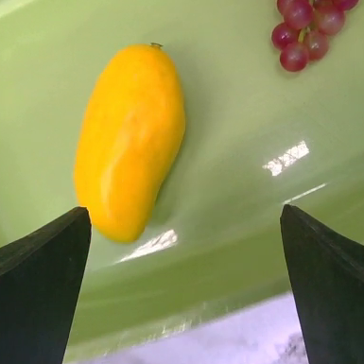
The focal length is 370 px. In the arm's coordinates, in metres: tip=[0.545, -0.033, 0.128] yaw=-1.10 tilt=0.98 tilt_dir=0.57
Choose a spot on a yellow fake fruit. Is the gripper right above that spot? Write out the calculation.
Yellow fake fruit: pixel (129, 155)
Going straight down, the gripper lands at: (214, 210)
Offset right in the image ≈ -0.042 m
Offset up in the image ≈ 0.032 m
Image right, in the arm's axes = (cos(yaw), sin(yaw)) = (cos(-1.10), sin(-1.10)) = (0.454, -0.891)
Image up, in the arm's axes = (-sin(yaw), cos(yaw)) = (0.891, 0.454)
Move = offset right × image right + offset up × image up = -0.042 × (0.454, -0.891) + 0.032 × (0.891, 0.454) = (0.009, 0.052) m
New position = tip + move = (0.545, -0.033) + (0.009, 0.052) = (0.554, 0.019) m
Length of the move = √(0.009² + 0.052²) = 0.053 m
Lined up (within 0.02 m)? 0.053 ≥ 0.02, so no
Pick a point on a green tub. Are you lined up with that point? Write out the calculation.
Green tub: pixel (273, 251)
Going straight down, the gripper lands at: (214, 210)
Offset right in the image ≈ 0.038 m
Offset up in the image ≈ -0.023 m
Image right, in the arm's axes = (cos(yaw), sin(yaw)) = (cos(-1.10), sin(-1.10)) = (0.454, -0.891)
Image up, in the arm's axes = (-sin(yaw), cos(yaw)) = (0.891, 0.454)
Move = offset right × image right + offset up × image up = 0.038 × (0.454, -0.891) + (-0.023) × (0.891, 0.454) = (-0.003, -0.044) m
New position = tip + move = (0.545, -0.033) + (-0.003, -0.044) = (0.542, -0.077) m
Length of the move = √((-0.003)² + (-0.044)²) = 0.044 m
Lined up (within 0.02 m)? 0.044 ≥ 0.02, so no
